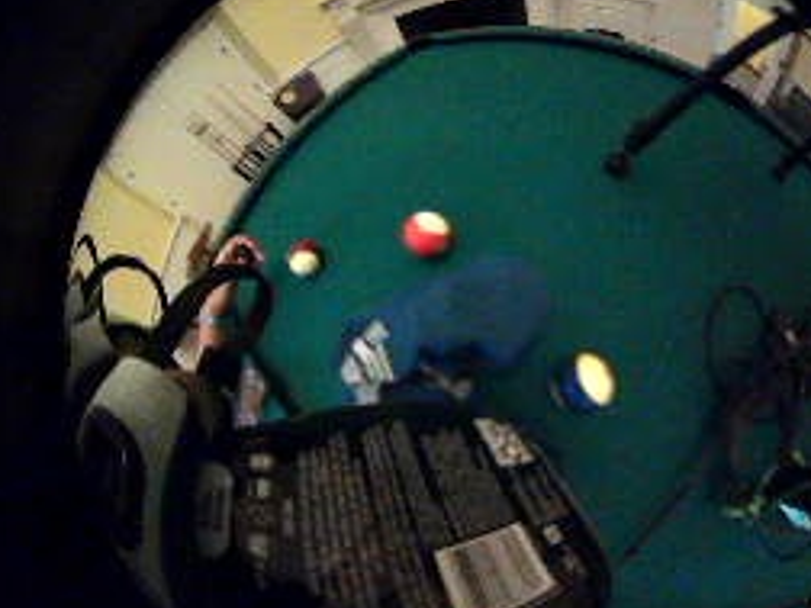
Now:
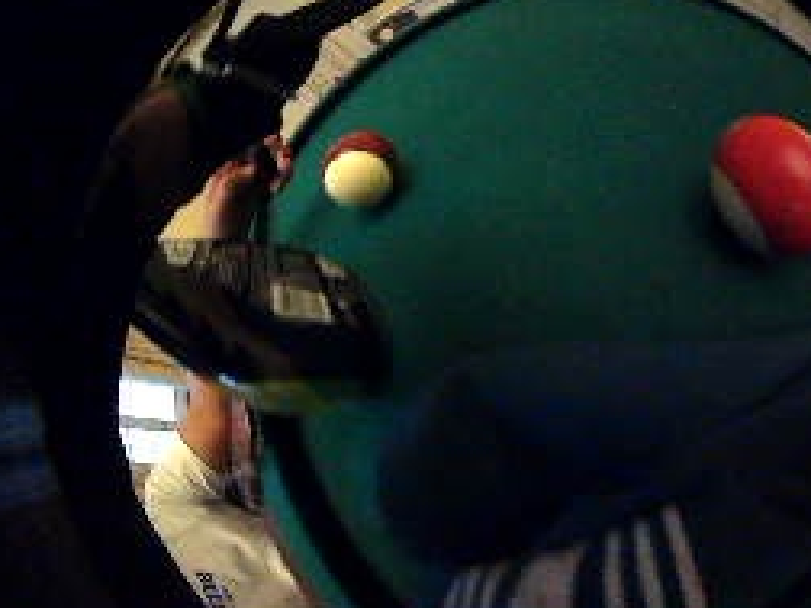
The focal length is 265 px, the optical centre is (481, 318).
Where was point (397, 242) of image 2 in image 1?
[312, 291]
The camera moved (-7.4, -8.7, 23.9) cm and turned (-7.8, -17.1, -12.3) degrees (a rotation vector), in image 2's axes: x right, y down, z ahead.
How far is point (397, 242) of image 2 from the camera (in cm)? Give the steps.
Same point in image 1: (312, 291)
Lens distortion: too large to triangulate
Estimated depth ≈ 16.5 cm
